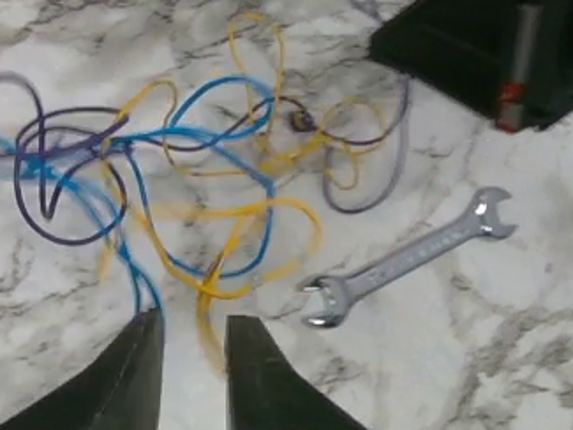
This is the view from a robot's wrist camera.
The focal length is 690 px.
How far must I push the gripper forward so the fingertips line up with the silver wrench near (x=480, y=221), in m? 0.168 m.
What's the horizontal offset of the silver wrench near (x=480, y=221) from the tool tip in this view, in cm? Right: 14.2 cm.
